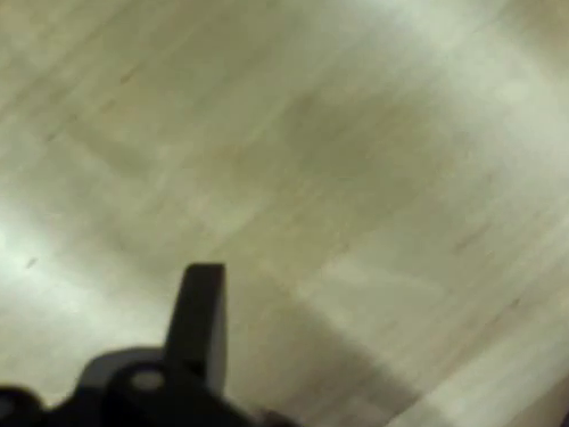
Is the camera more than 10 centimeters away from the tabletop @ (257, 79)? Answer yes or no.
Yes
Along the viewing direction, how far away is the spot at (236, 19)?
About 21 centimeters from the camera.
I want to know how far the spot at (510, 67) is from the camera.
Roughly 22 centimeters.
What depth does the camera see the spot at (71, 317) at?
About 23 centimeters.
